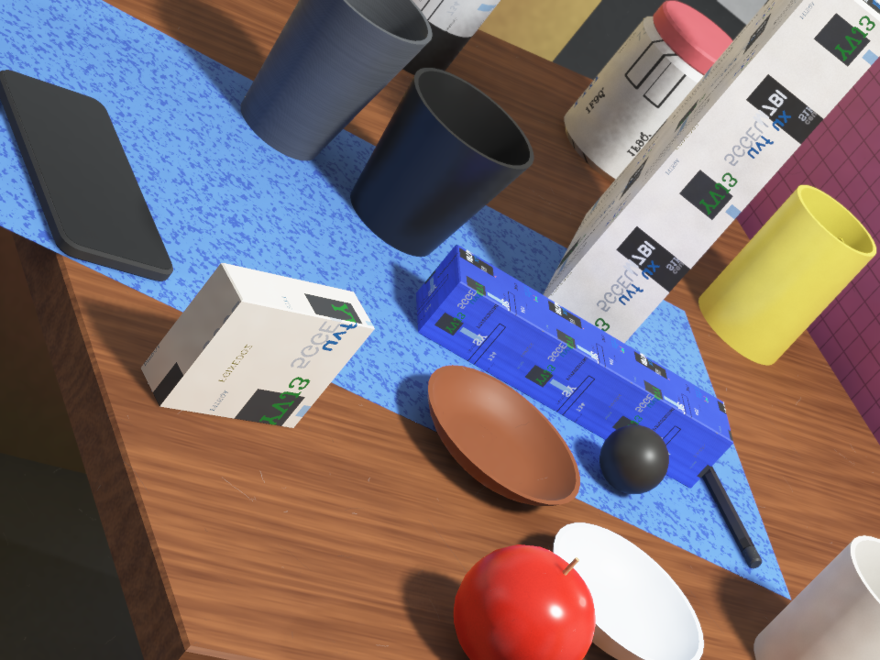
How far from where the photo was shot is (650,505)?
134.2 cm

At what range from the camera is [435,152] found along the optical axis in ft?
4.40

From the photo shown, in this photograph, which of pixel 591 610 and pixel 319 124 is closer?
pixel 591 610

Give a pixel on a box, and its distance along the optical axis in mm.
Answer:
(256, 346), 1099 mm

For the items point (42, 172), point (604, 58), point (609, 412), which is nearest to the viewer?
point (42, 172)

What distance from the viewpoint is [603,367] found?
4.393ft

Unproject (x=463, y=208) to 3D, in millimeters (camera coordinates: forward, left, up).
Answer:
(1368, -14, 72)

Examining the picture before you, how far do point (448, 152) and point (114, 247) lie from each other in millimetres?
250

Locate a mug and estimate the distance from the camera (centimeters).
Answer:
[786, 275], 156.8 centimeters

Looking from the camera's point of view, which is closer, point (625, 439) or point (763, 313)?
point (625, 439)

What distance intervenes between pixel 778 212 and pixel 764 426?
0.15 m

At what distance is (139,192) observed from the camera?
4.016ft

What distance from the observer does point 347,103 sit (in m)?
1.36

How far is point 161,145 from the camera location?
1.30 meters

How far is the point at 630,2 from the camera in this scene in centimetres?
438.2

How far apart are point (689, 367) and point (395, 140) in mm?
287

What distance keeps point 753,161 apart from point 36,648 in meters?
0.89

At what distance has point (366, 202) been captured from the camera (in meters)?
1.38

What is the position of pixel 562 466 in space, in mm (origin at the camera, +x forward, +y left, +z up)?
(1277, -68, -75)
